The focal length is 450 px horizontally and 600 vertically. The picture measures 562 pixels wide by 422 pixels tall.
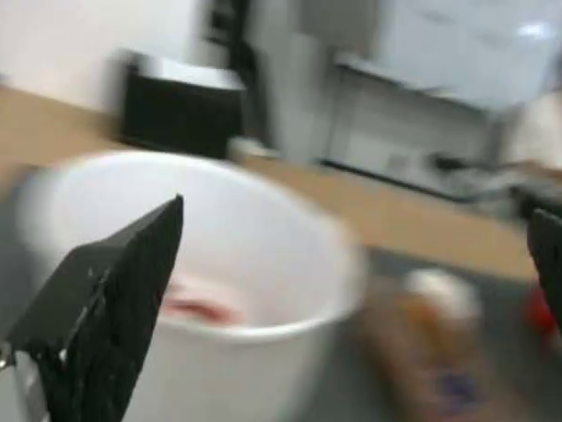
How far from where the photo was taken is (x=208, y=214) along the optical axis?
44.1 centimetres

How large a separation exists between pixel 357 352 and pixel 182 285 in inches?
6.99

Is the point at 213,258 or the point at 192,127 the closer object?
the point at 213,258

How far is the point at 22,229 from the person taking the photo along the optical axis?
463mm

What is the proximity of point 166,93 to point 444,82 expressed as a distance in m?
2.804

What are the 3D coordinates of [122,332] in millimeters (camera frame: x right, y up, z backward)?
(-33, -19, -99)

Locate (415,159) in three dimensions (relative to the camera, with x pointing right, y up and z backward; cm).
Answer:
(103.7, 29.5, -337.7)

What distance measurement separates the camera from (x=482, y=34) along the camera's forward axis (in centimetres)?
307.0

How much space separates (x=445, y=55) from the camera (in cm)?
306.7

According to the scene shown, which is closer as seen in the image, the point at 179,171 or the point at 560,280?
the point at 560,280

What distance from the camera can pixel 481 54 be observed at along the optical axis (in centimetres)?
311.7

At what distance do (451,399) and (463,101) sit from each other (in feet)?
10.242

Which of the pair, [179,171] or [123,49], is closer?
[179,171]

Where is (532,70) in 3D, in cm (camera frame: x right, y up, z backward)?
(188.7, 79.0, -320.6)

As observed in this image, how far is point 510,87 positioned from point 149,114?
10.511ft

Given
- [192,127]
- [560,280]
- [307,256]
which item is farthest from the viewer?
[192,127]

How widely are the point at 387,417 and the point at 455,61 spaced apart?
309.1 cm

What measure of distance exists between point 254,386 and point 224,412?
24 millimetres

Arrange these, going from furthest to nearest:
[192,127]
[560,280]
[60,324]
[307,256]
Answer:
[192,127] > [307,256] > [560,280] > [60,324]

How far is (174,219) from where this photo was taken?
5.08 inches

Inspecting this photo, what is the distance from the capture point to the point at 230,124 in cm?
75.6

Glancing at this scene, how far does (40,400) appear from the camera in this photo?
7.6 centimetres

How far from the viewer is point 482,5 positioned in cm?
301.1
